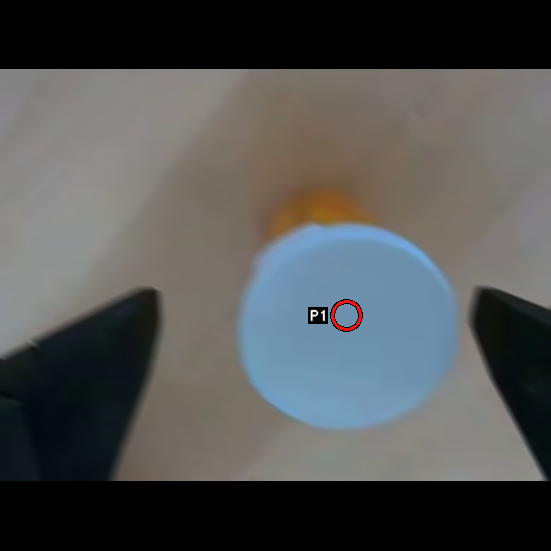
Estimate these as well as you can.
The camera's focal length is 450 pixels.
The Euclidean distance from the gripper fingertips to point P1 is two centimetres.
